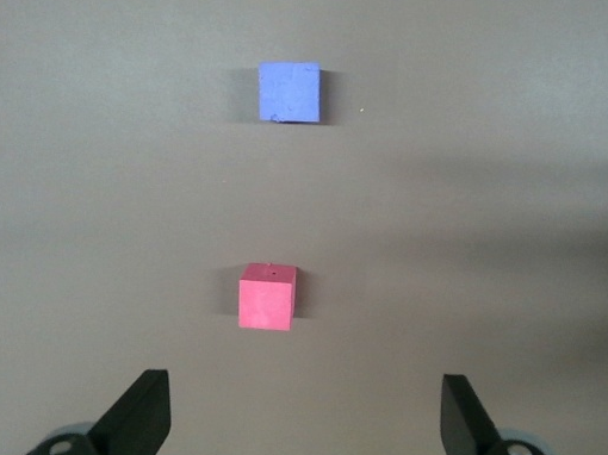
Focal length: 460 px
How much distance separates the camera from the spot located at column 290, row 91? No need to be exact.
480 mm
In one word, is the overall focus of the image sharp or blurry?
Sharp
depth of the spot at column 184, row 151
No need to be exact.
557 mm
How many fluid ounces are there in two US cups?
There are 16 US fluid ounces in two US cups.
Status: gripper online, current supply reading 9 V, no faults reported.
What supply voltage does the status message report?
9 V
So how far away from us is the pinkish-red cube located at column 267, row 299 in this picture? No need to be exact.
535 mm
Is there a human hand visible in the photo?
No, there is no human hand visible in the photo.
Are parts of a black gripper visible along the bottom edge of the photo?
Yes, two black gripper parts are visible along the bottom edge.
In this picture, how far from the camera is the spot at column 526, row 148? No need to be exact.
530 mm
